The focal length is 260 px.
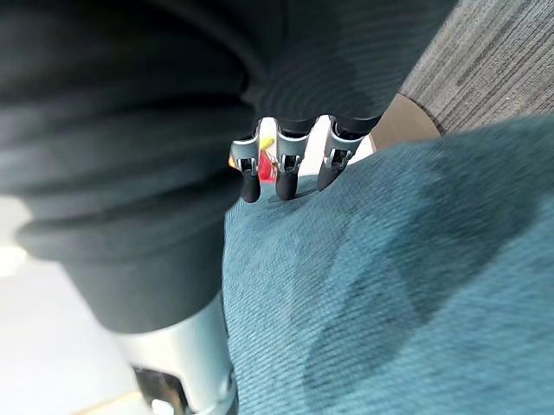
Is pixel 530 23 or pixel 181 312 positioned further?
pixel 530 23

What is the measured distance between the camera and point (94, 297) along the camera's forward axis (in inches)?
2.48

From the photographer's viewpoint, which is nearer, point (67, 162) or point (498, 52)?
point (67, 162)

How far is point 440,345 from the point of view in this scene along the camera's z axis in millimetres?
77

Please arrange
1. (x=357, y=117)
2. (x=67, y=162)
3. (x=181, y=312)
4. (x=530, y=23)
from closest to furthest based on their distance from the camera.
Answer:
1. (x=67, y=162)
2. (x=181, y=312)
3. (x=357, y=117)
4. (x=530, y=23)

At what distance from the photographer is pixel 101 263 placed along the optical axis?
57mm

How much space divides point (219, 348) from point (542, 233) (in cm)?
10.1

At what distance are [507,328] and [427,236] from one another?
3.8 cm

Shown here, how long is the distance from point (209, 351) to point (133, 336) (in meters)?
0.022

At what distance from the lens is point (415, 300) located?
0.088 metres

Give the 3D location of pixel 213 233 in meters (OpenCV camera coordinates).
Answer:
(-0.014, 0.004, 0.066)

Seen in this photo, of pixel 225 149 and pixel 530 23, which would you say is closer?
pixel 225 149

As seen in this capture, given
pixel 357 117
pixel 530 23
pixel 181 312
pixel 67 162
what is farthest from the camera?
pixel 530 23

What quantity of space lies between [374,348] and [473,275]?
0.039 m

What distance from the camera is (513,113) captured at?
49.5 cm

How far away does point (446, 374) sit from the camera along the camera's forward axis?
73 millimetres

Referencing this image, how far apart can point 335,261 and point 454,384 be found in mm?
57

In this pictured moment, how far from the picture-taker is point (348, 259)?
11.5 centimetres

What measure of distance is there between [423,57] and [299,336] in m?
0.741

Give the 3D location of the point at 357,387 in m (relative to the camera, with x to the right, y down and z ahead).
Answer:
(0.029, 0.057, 0.088)

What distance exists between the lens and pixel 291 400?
4.10 inches

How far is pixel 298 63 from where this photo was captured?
0.212 ft

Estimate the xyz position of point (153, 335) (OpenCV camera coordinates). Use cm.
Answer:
(-3.0, 3.1, 6.8)
